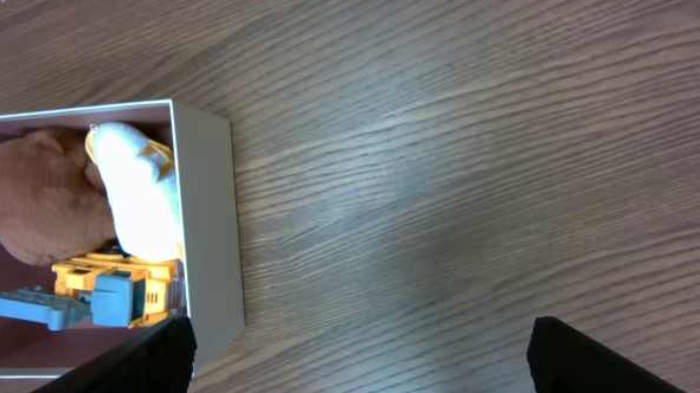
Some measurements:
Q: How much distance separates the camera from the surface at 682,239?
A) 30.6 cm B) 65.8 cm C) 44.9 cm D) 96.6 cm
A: A) 30.6 cm
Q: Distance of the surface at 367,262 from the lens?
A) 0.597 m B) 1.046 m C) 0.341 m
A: C) 0.341 m
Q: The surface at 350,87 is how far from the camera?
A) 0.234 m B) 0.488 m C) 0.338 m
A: C) 0.338 m
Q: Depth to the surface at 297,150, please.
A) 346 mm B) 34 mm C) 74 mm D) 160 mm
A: A) 346 mm
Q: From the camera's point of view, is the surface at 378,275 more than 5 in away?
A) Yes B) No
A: A) Yes
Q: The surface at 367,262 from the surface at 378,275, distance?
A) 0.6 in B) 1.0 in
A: A) 0.6 in
